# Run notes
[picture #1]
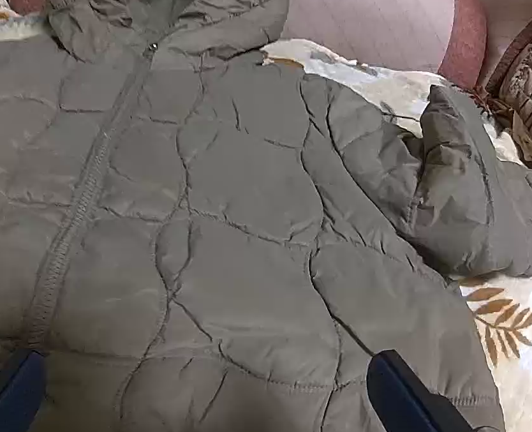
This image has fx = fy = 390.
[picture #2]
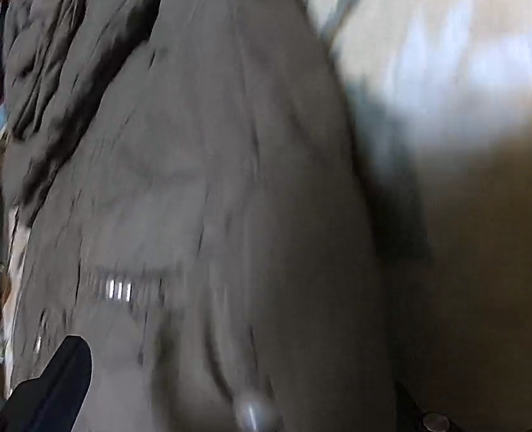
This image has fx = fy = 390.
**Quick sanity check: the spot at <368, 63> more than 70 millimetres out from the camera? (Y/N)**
Y

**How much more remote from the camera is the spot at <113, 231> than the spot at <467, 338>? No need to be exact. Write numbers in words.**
one hundred fourteen millimetres

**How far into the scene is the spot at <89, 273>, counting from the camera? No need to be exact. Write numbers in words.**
two hundred eighteen millimetres

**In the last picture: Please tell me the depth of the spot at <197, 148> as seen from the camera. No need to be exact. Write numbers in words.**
one hundred forty-six millimetres

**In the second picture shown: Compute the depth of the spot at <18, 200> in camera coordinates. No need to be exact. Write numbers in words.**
four hundred thirteen millimetres

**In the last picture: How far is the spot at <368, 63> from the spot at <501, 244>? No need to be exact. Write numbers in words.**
seventy-four millimetres

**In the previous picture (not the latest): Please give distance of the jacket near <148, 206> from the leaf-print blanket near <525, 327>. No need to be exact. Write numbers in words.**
three hundred thirty-one millimetres

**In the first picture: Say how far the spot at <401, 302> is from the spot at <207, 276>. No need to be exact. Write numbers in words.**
one hundred eighteen millimetres

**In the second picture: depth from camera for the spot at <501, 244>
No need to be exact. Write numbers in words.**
eighty-five millimetres

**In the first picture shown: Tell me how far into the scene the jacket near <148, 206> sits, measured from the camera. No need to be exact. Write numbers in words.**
two hundred forty-one millimetres

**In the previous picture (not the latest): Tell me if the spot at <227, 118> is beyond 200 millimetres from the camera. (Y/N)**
Y

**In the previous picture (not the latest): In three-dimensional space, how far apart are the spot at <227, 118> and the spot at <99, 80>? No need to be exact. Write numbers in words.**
one hundred twenty millimetres

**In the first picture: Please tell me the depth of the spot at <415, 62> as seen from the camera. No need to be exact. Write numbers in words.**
five hundred seventy-four millimetres

